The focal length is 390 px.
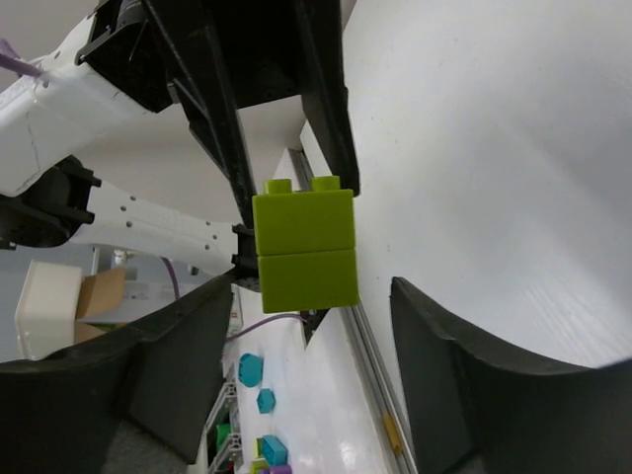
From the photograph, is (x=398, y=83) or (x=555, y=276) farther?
(x=398, y=83)

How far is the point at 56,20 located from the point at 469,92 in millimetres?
590

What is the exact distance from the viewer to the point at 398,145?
471mm

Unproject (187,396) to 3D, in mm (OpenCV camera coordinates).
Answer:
(-36, 43, 101)

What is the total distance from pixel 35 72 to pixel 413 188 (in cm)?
35.1

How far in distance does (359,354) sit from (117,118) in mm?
365

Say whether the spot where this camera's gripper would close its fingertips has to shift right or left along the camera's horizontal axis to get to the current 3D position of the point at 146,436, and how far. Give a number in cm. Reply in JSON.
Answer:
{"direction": "left", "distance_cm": 3.1}

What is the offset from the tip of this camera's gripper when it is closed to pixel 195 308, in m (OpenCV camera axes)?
(-0.030, 0.002, -0.042)

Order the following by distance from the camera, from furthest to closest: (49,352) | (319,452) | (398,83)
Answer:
(49,352) > (319,452) > (398,83)

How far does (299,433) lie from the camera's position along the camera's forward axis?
59.9cm

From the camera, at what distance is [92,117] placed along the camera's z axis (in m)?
0.283

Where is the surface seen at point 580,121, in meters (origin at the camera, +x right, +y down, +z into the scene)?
(0.182, -0.080, 0.274)

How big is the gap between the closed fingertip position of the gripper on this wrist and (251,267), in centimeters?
40.0

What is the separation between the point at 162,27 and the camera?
128 millimetres

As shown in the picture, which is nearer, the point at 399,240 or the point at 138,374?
the point at 138,374

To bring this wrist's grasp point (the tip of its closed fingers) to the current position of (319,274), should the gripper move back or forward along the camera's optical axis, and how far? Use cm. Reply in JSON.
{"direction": "back", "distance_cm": 2.3}

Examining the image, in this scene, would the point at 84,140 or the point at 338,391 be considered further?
the point at 338,391

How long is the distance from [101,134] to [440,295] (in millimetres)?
328

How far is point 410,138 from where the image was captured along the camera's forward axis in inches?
17.78

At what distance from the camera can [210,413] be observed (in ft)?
3.176

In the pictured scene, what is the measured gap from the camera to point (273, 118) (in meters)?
0.753

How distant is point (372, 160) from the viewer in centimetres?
51.9

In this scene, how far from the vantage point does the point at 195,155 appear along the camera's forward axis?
0.761 m

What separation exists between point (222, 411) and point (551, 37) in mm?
980

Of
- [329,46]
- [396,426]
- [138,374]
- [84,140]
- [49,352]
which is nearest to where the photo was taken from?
[138,374]

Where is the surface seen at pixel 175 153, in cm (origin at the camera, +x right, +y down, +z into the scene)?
(-28.9, -15.6, 74.8)
